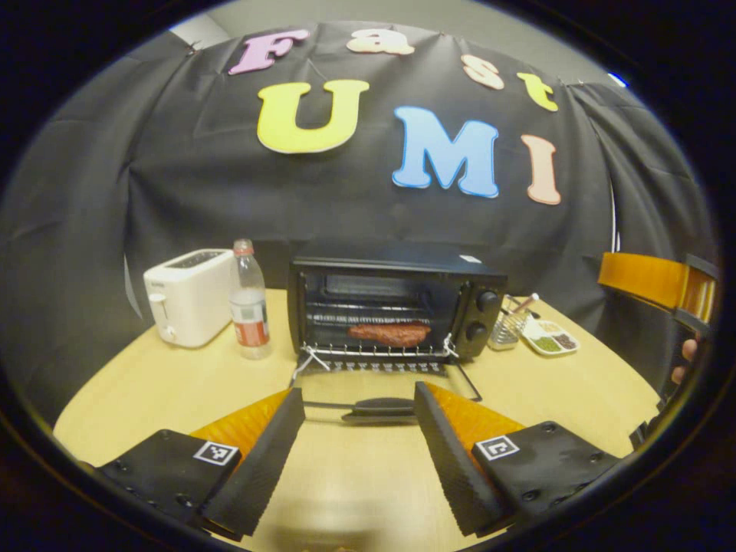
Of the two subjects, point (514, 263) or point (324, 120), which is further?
point (514, 263)

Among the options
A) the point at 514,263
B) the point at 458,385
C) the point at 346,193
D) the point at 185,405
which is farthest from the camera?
the point at 514,263

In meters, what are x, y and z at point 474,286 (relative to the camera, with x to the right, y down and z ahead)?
(0.179, 0.019, 0.383)

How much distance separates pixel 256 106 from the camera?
0.534m

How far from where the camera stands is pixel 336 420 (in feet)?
0.982

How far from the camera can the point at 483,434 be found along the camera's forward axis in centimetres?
7.5

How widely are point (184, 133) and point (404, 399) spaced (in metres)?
1.036

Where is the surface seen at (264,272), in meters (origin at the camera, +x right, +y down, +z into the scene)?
(-0.322, -0.013, 0.713)

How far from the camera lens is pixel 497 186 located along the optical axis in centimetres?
69.8

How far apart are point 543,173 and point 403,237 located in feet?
2.198

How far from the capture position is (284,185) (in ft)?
2.066

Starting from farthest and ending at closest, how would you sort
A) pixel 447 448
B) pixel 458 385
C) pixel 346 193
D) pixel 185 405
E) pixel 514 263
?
pixel 514 263
pixel 346 193
pixel 458 385
pixel 185 405
pixel 447 448

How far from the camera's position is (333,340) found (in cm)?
44.0

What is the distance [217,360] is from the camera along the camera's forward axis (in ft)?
1.283

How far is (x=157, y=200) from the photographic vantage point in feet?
1.818

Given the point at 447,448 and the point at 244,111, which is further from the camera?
the point at 244,111

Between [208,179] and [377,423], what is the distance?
2.681 feet

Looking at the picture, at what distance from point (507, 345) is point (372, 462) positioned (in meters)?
0.420

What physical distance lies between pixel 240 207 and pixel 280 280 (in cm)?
29.1

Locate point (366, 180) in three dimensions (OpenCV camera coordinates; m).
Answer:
(0.000, -0.314, 0.662)

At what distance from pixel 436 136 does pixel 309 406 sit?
85.1cm

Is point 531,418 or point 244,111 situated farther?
point 244,111

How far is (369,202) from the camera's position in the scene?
0.686 meters
